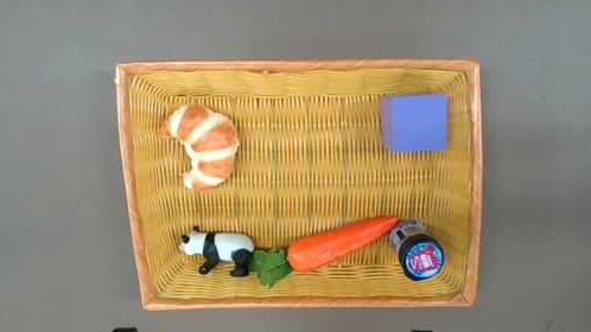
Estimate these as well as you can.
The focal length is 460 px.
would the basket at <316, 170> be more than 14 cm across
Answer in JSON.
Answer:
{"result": true}
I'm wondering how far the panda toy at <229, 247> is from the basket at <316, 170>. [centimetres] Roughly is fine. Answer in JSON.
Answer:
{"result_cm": 14}
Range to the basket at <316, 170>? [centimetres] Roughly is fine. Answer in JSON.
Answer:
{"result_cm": 57}
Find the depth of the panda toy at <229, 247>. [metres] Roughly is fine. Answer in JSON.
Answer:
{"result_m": 0.56}
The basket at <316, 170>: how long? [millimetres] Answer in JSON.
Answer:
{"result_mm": 398}
